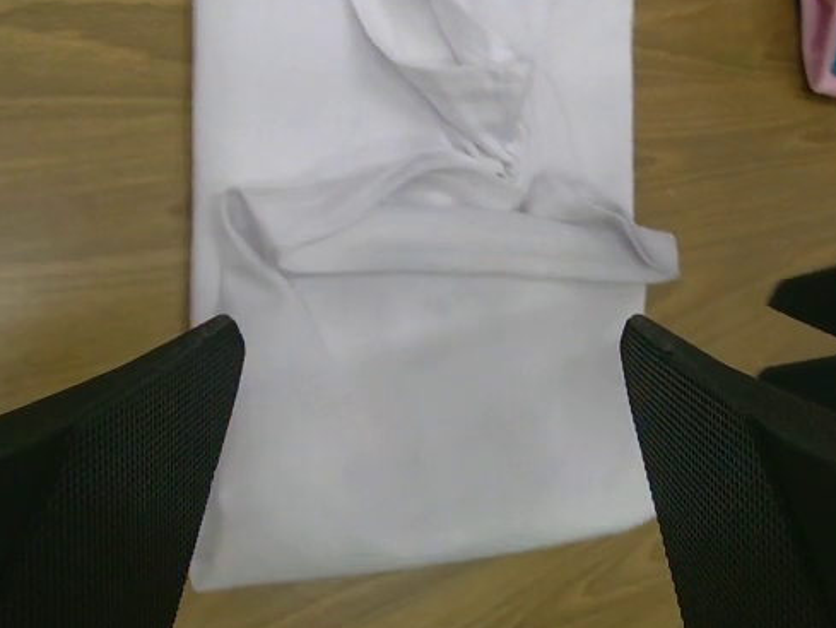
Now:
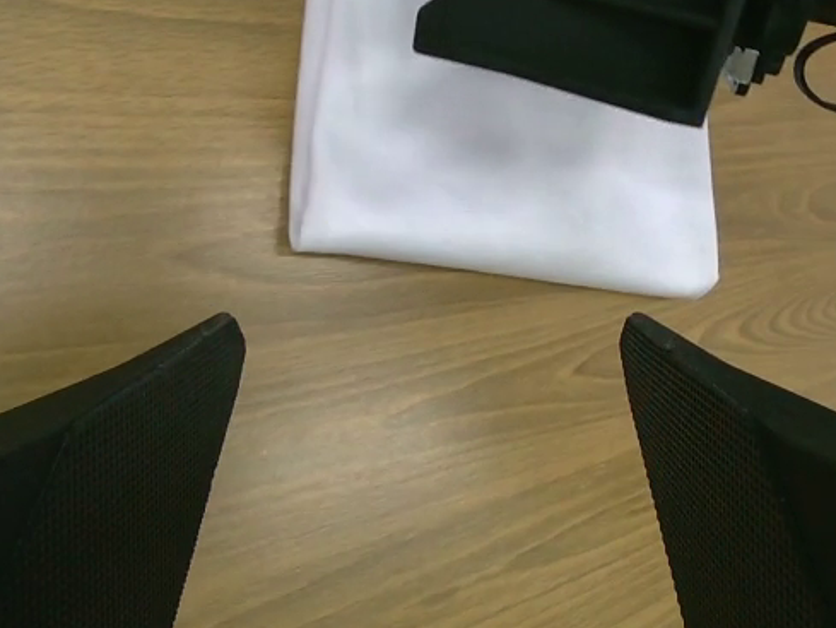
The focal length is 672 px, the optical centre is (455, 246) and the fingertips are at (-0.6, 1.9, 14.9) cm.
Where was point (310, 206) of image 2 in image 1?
[218, 552]
